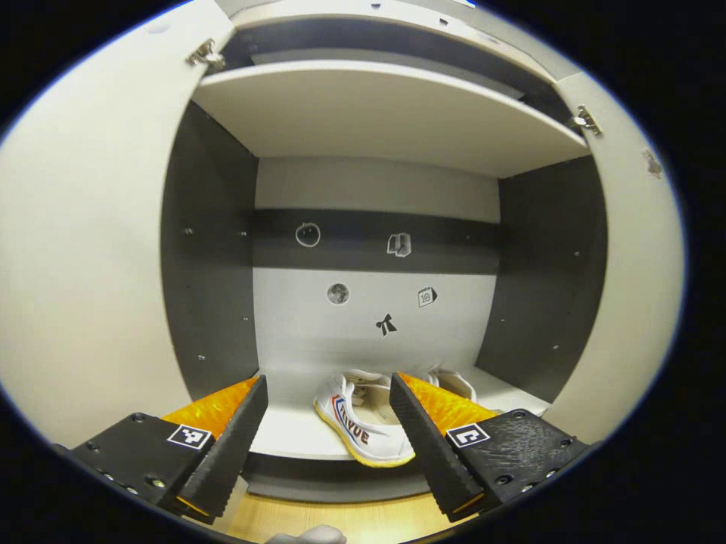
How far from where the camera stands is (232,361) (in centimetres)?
29.4

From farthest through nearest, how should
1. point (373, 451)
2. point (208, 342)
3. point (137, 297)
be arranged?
point (208, 342)
point (373, 451)
point (137, 297)

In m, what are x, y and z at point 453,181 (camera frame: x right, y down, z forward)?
(0.180, -0.198, 0.419)

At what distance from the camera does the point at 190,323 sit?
18.9 centimetres

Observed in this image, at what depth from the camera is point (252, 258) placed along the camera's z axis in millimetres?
387

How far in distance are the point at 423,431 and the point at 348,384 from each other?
181mm

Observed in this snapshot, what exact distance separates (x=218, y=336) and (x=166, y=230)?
17.3 centimetres

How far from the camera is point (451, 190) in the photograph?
1.380 ft

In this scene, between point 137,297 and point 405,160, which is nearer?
point 137,297

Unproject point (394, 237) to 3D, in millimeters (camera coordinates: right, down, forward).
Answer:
(56, -68, 417)

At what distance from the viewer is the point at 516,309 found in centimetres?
36.5

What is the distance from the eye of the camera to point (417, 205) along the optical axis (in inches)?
16.36

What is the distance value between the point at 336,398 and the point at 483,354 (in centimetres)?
35.4

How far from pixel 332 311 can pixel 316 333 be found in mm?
56

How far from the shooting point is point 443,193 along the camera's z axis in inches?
16.52

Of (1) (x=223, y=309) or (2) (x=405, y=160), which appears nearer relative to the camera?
(1) (x=223, y=309)

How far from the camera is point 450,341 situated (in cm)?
45.8

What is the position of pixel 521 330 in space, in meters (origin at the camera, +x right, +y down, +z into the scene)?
(0.277, 0.111, 0.341)

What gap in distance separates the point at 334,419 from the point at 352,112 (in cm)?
40.7

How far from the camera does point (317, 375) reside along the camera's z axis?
16.53 inches

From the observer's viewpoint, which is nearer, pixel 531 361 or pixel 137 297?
pixel 137 297

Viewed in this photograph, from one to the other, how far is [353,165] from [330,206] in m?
0.097

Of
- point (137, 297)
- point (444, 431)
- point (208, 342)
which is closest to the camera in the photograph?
point (444, 431)
